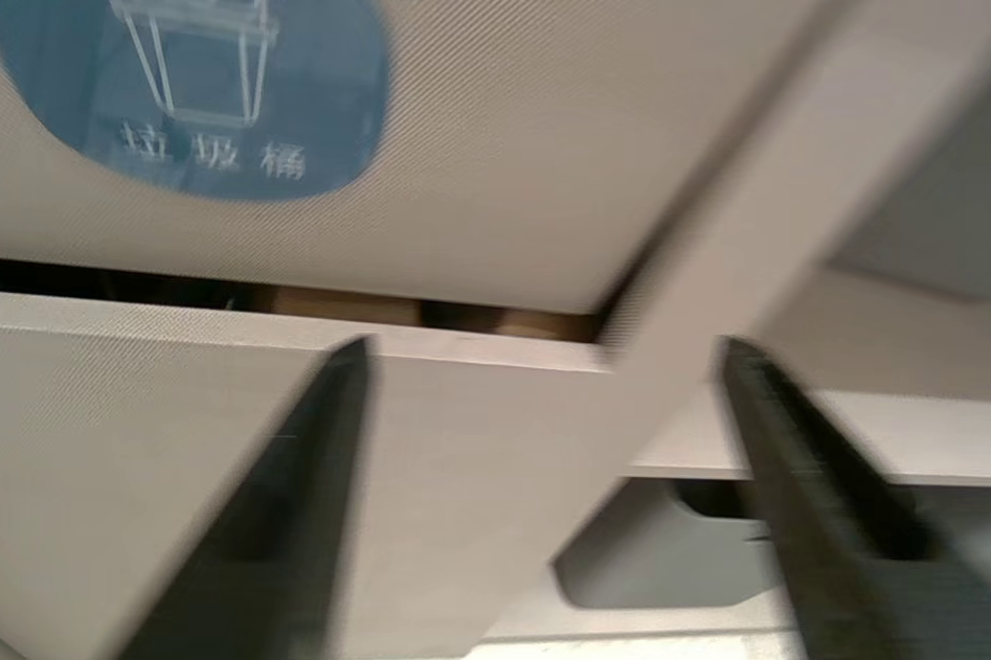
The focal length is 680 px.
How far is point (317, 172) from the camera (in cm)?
21.2
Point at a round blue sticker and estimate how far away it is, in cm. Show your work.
Pixel: (184, 93)
Opposite edges: (23, 100), (387, 100)
Span in pixels = 387 − 23 = 364 px
Actual span ≈ 9.7 cm
Distance from the camera = focal length × actual span ÷ span in pixels = 680 × 9.7 ÷ 364 = 18.1 cm
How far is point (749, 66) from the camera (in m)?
0.20
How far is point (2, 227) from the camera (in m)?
0.21
